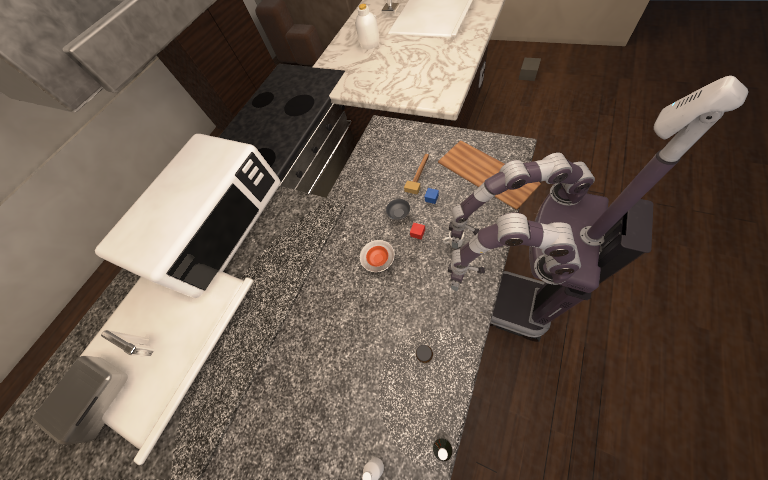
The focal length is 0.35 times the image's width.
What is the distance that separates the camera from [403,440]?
128.2 cm

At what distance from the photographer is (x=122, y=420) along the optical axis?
56.90 inches

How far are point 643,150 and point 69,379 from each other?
451.1 centimetres

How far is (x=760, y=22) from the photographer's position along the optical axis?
3.247 metres

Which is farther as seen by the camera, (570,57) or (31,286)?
(570,57)

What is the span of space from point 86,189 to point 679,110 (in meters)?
4.374

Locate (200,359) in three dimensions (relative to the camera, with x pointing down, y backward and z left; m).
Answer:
(0.611, -1.495, 0.938)

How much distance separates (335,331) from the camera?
155.5 centimetres

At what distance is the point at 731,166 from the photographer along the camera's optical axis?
2540mm

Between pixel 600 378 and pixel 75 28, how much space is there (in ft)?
11.139

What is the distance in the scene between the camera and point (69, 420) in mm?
1383

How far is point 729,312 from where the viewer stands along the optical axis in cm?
205.3

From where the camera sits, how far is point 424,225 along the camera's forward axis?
66.71 inches

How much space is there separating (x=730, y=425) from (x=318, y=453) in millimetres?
2461

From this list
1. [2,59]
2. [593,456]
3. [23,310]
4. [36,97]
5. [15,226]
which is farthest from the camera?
[23,310]

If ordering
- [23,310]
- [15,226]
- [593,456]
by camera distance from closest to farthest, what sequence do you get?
1. [593,456]
2. [15,226]
3. [23,310]

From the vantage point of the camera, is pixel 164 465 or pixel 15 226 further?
pixel 15 226

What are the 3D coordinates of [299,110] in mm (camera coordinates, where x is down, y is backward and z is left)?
(-1041, -2353, 680)

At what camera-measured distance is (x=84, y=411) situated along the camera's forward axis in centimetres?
140.0

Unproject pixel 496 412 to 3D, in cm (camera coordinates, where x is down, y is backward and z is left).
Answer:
(118.9, -201.6, -77.5)

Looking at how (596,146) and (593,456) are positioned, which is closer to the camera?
(593,456)

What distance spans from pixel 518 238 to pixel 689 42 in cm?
446.3

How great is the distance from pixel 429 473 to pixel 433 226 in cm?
118.1
